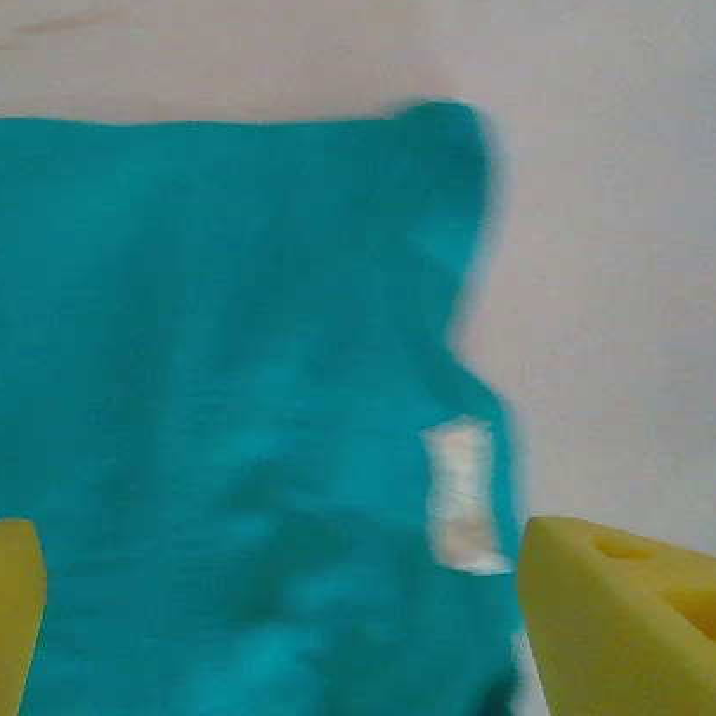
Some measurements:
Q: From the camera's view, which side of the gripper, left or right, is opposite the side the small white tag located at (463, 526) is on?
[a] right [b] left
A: b
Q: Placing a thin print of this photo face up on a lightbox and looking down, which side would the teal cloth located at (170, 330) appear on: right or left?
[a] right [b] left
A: b
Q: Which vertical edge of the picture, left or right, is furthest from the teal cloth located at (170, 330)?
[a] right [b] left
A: a
